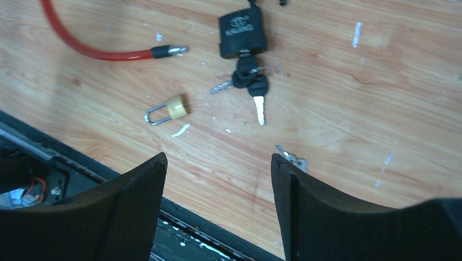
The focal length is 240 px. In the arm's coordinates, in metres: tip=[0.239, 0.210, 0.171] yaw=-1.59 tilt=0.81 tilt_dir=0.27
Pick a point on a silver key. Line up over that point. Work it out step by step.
Silver key: pixel (259, 99)
Spot straight below the gripper: (261, 132)
Offset right in the image ~ -0.004 m
Offset up in the image ~ 0.043 m
Image right, in the arm's axes = (cos(yaw), sin(yaw)) = (cos(-1.59), sin(-1.59)) = (-0.019, -1.000)
Image up, in the arm's axes = (-sin(yaw), cos(yaw)) = (1.000, -0.019)
Move = offset right * image right + offset up * image up = -0.004 * (-0.019, -1.000) + 0.043 * (1.000, -0.019) = (0.043, 0.003) m
New position = tip + move = (0.239, 0.210) + (0.043, 0.003) = (0.282, 0.213) m
Length of the move = sqrt(0.043**2 + 0.003**2) = 0.043 m
Lined up before moving (within 0.02 m)? 0.043 >= 0.02, so no
